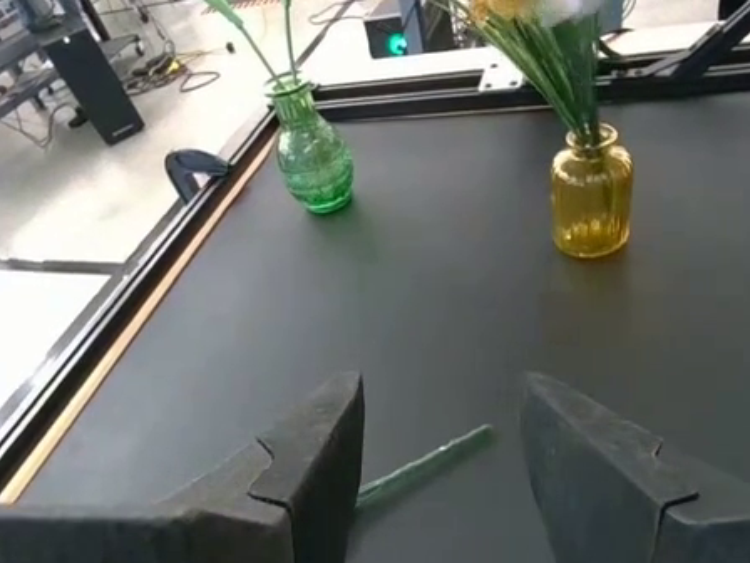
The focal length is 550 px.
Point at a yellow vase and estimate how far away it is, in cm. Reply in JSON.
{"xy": [590, 168], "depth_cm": 40.5}
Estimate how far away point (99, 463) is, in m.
0.421
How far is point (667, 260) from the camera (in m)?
0.431
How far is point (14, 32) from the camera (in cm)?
356.1
